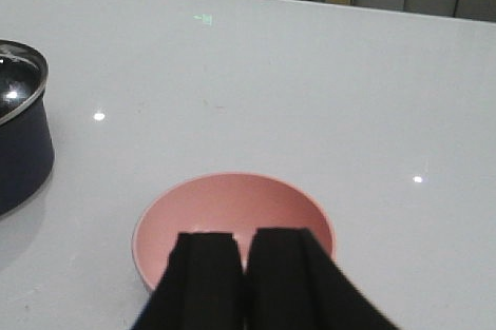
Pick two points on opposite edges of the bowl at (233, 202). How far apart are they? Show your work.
True size ≈ 13.3 cm
Edge pixels: (132, 241), (319, 206)
Size in pixels = √((319 − 132)² + (241 − 206)²) = 190 px
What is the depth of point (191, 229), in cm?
39.7
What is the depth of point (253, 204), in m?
0.41
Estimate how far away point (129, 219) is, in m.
0.44
